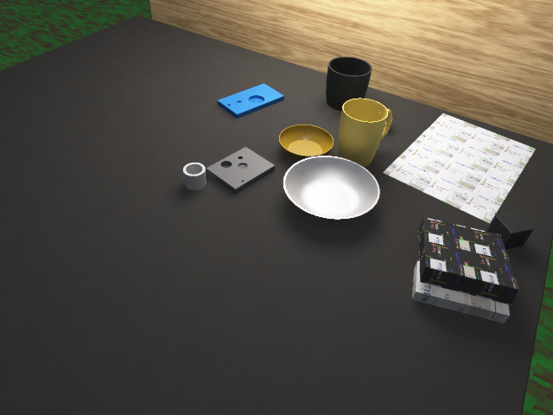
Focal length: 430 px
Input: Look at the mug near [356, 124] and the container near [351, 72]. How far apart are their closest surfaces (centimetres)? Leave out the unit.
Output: 12.5
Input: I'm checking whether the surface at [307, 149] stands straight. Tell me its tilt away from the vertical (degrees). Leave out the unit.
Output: 90
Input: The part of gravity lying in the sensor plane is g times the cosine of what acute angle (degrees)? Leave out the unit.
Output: 43
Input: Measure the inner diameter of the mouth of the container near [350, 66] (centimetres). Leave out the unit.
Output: 9.1
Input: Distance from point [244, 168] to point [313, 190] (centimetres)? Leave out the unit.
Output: 13.9
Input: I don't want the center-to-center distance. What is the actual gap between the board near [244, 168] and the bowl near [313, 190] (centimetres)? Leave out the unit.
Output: 4.7
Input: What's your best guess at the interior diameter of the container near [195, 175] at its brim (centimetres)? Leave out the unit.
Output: 3.0
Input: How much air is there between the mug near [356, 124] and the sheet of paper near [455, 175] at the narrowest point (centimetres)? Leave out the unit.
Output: 3.2
